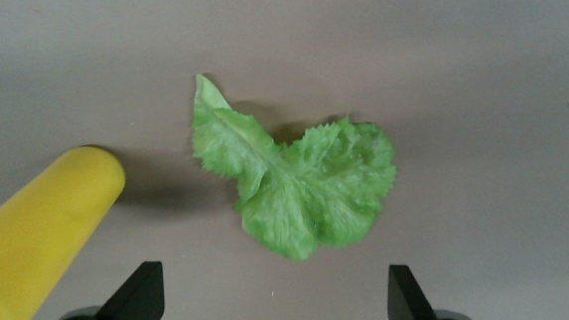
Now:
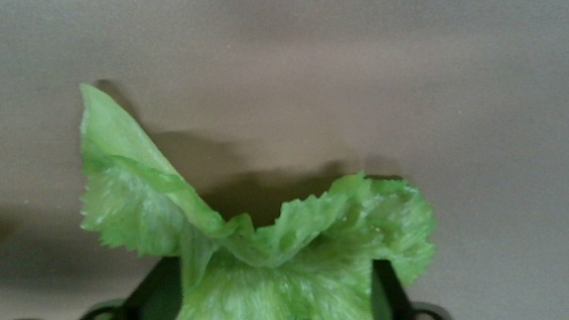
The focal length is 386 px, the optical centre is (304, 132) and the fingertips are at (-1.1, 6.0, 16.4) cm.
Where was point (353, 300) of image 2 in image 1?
[348, 204]
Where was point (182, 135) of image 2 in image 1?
[246, 103]
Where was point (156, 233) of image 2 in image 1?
[232, 160]
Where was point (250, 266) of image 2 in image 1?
[286, 180]
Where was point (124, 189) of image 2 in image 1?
[214, 135]
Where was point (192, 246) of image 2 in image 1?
[252, 169]
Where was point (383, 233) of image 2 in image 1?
[363, 157]
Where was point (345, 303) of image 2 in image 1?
[344, 205]
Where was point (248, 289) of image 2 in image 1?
[285, 196]
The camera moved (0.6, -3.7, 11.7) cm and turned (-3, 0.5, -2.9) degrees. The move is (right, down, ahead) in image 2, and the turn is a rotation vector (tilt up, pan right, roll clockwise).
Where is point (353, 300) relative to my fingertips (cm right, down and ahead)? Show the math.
In image 1: (348, 204)
Lens distortion: small
Corrected for the turn = (348, 204) rotated by (3, -0.5, 2.9) degrees = (341, 185)
Shift in y = 185 - 300 = -115 px
Pixels from centre = 185 - 132 = 53 px
Depth = (focal length · move down - pixels from centre · move ahead) / shift = (386 · (-3.7) - 53 · 11.7) / (-115) = (-1428.2 - 620.1) / (-115) = -2048.3 / (-115) = 17.8 cm
Right of the camera = (x - centre x) · depth / focal length = (353 - 304) · 17.8 / 386 = 2.3 cm
Down from the camera = (y - centre y) · depth / focal length = (300 - 132) · 17.8 / 386 = 7.7 cm
From the fingertips = (right, down, depth) - fingertips = (2.3, 7.7, 17.8) - (-1.1, 6.0, 16.4) = (3.4, 1.7, 1.4) cm
Between the fingers? no
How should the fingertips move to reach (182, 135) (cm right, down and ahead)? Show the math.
In image 1: (246, 103)
Lens distortion: small
Corrected for the turn = (246, 103) rotated by (3, -0.5, 2.9) degrees = (244, 80)
Shift in x = 244 - 182 = 62 px
Pixels from centre = 244 - 304 = -60 px
Depth = (focal length · move right - pixels from centre · move ahead) / shift = (386 · 0.6 - (-60) · 11.7) / 62 = (231.6 - (-702)) / 62 = 933.6 / 62 = 15.1 cm
Right of the camera = (x - centre x) · depth / focal length = (182 - 304) · 15.1 / 386 = -4.8 cm
Down from the camera = (y - centre y) · depth / focal length = (135 - 132) · 15.1 / 386 = 0.1 cm
From the fingertips = (right, down, depth) - fingertips = (-4.8, 0.1, 15.1) - (-1.1, 6.0, 16.4) = (-3.7, -5.9, -1.3) cm
Between the fingers? no
